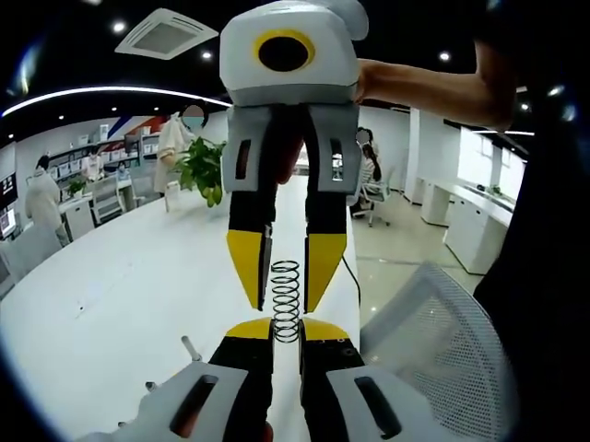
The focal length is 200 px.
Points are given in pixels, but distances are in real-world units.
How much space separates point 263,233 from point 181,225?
72.8 cm

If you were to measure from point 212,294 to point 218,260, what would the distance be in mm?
134

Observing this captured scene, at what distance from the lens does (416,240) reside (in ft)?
7.854

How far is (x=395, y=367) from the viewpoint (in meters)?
0.208

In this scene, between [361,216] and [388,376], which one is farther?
[361,216]

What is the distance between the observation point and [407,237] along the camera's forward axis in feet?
8.167

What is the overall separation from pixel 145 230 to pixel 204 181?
329mm

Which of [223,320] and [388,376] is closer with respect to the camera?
[388,376]

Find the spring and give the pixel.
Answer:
(287, 300)

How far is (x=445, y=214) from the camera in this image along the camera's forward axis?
282.9 centimetres

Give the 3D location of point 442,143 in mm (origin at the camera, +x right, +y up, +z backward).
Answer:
(3478, 1988, -3121)

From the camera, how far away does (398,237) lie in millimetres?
2504

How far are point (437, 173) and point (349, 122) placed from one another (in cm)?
488.8

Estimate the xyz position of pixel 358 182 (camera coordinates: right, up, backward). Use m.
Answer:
(0.038, 0.026, -0.102)

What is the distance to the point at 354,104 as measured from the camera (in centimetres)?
10.0

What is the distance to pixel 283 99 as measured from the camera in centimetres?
9.9

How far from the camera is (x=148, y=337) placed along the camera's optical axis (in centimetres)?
23.8

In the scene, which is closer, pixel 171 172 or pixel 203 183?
pixel 203 183
